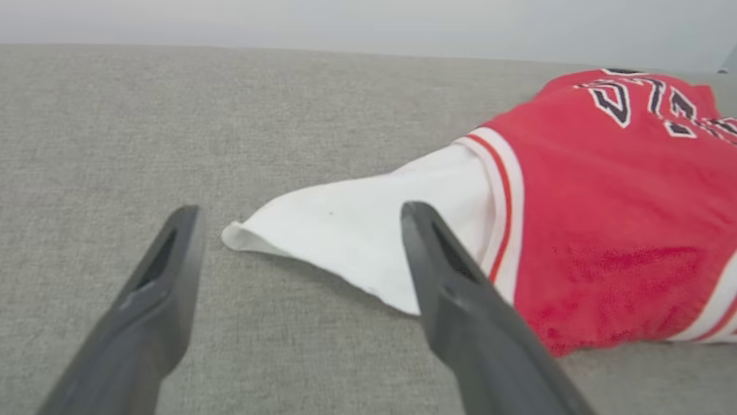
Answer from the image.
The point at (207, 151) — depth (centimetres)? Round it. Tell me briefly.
The camera sees the point at (207, 151) at a depth of 28 centimetres.
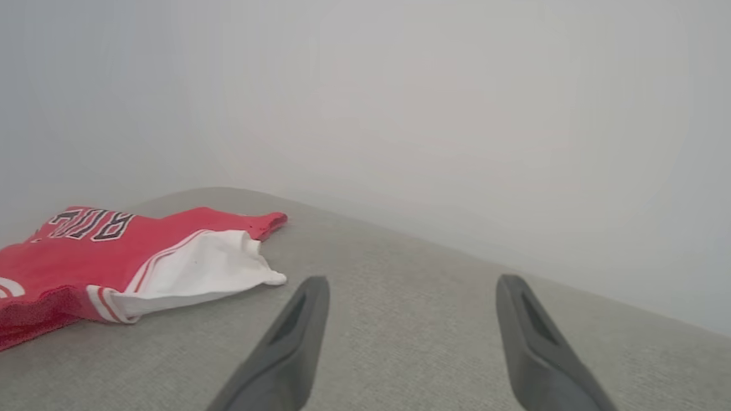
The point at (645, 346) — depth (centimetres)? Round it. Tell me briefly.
The camera sees the point at (645, 346) at a depth of 30 centimetres.
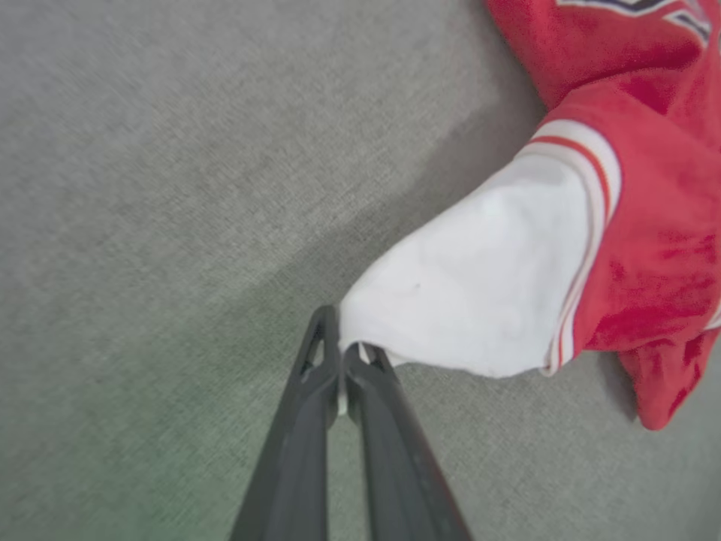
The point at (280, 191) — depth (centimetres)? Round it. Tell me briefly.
The camera sees the point at (280, 191) at a depth of 16 centimetres.
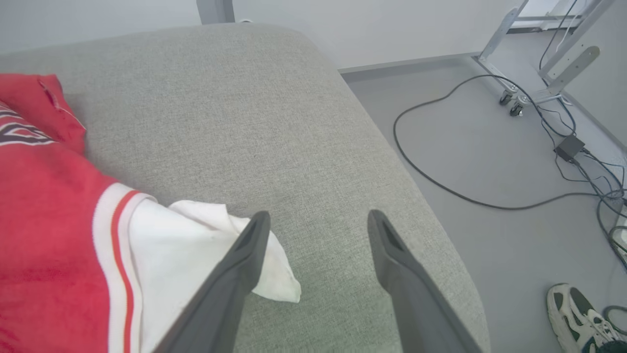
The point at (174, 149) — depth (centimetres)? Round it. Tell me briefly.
The camera sees the point at (174, 149) at a depth of 20 centimetres.
